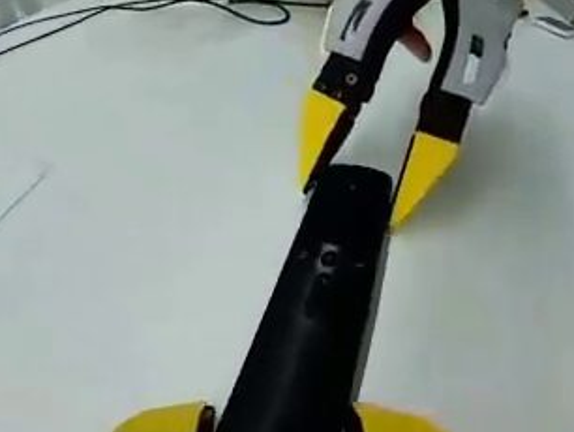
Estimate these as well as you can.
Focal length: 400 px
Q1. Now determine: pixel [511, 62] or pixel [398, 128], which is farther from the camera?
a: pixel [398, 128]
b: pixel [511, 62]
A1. b

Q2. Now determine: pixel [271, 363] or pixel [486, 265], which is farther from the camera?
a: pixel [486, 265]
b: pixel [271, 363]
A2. a

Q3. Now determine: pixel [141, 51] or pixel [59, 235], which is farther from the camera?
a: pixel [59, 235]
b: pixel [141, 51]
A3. b

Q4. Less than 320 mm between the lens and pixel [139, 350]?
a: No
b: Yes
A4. b

